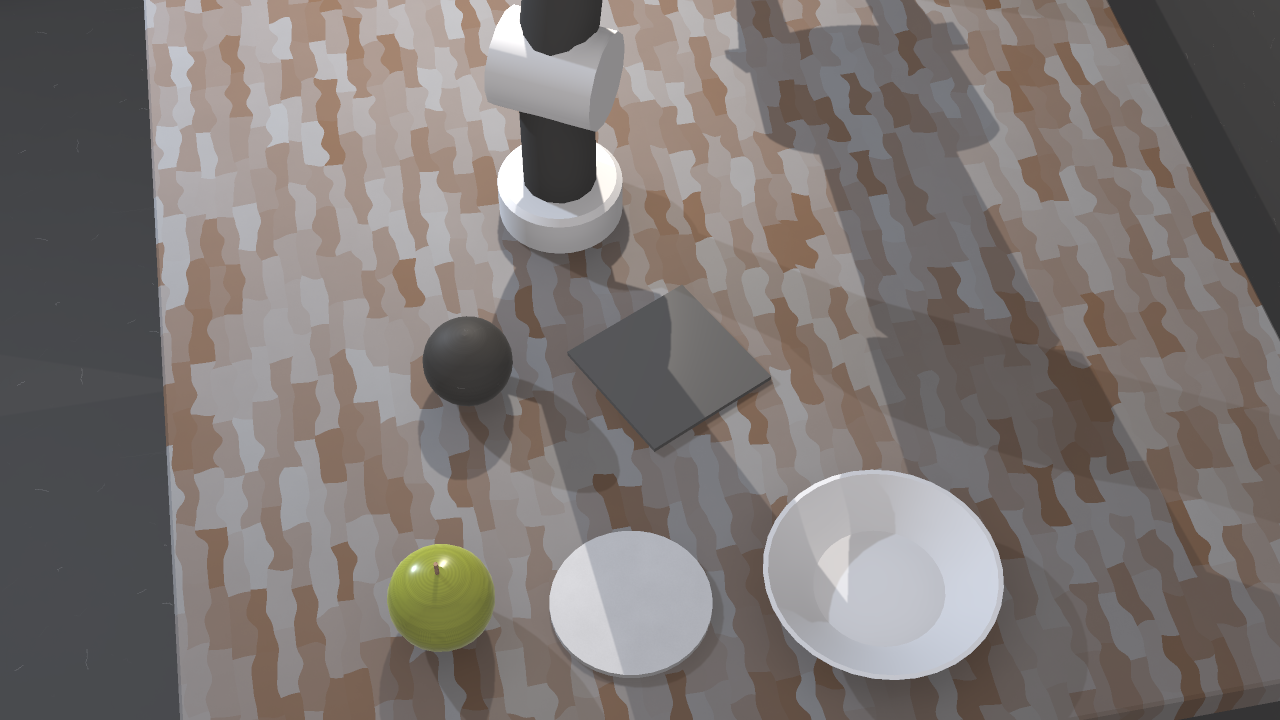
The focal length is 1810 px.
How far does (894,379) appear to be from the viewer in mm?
1171

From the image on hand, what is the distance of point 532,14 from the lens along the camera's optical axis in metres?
1.105

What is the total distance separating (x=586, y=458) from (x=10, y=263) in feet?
4.070

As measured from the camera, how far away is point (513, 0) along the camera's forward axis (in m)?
1.380

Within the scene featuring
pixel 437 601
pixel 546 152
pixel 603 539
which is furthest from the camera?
pixel 546 152

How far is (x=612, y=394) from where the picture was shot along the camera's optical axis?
1158 millimetres

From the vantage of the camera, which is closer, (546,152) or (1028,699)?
(1028,699)

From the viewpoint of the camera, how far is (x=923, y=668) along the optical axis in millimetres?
1024

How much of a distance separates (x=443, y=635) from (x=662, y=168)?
411 mm

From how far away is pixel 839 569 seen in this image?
1082 millimetres

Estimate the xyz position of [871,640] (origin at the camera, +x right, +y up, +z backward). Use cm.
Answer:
(13.5, -16.3, -105.4)

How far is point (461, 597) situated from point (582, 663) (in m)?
0.086

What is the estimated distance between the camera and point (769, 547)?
1.068 meters

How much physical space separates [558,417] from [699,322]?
4.62 inches

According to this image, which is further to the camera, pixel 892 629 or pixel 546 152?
pixel 546 152

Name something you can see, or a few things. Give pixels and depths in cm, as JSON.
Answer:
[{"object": "tile", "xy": [668, 367], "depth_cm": 117.1}, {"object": "plate", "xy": [883, 574], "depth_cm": 108.0}]

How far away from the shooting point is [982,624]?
3.415ft

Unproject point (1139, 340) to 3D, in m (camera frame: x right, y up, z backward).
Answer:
(0.329, 0.013, -1.191)
